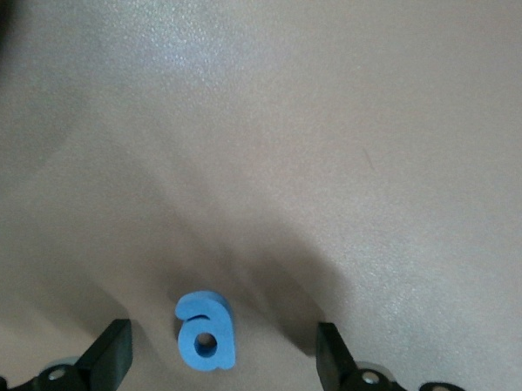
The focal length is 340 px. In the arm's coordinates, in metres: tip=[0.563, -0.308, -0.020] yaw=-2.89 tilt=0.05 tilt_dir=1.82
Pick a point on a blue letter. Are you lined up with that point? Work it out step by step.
Blue letter: at (203, 311)
Spot straight below the gripper: (224, 340)
Gap right in the picture: about -0.007 m
Gap up in the picture: about 0.025 m
Picture right, in the arm's axes = (cos(yaw), sin(yaw)) = (cos(-2.89), sin(-2.89)) = (-0.969, -0.249)
Picture up, in the arm's axes = (-sin(yaw), cos(yaw)) = (0.249, -0.969)
Move = gap right * picture right + gap up * picture up = -0.007 * (-0.969, -0.249) + 0.025 * (0.249, -0.969) = (0.013, -0.022) m
New position = tip + move = (0.563, -0.308) + (0.013, -0.022) = (0.576, -0.330) m
Distance to move = sqrt(0.013^2 + (-0.022)^2) = 0.026 m
Lined up (within 0.02 m)? 0.026 >= 0.02, so no
